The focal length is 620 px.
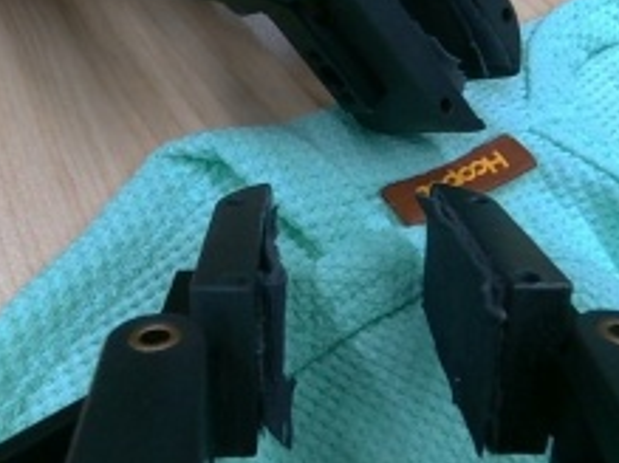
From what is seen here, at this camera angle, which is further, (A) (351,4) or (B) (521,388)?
(A) (351,4)

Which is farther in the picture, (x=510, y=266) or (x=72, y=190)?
(x=72, y=190)

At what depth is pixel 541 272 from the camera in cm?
7.0

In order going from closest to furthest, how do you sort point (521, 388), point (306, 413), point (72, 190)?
point (521, 388)
point (306, 413)
point (72, 190)

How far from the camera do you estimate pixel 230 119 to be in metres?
0.130

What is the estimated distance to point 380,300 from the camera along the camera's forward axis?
0.097m

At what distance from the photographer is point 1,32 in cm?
13.1

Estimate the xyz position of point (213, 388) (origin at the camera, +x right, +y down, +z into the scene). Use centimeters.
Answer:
(-1.1, 1.7, 6.9)

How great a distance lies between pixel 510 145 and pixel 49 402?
9.4 cm

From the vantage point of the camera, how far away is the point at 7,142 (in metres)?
0.121

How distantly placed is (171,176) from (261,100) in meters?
0.033

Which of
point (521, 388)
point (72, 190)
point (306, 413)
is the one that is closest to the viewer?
point (521, 388)

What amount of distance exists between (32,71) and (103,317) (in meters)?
0.064

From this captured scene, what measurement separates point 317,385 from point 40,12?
10.4cm

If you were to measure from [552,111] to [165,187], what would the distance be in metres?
0.082

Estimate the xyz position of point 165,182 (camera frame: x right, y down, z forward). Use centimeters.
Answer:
(-2.6, -0.9, 11.0)

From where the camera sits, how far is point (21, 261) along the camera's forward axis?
0.367 feet

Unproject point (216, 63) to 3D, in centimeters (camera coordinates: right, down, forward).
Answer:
(-2.1, -3.8, 13.5)

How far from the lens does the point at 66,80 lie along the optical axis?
129 mm

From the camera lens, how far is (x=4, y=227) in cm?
11.4

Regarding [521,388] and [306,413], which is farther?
[306,413]

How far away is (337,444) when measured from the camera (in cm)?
9.1

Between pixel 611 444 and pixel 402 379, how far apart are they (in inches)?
1.52
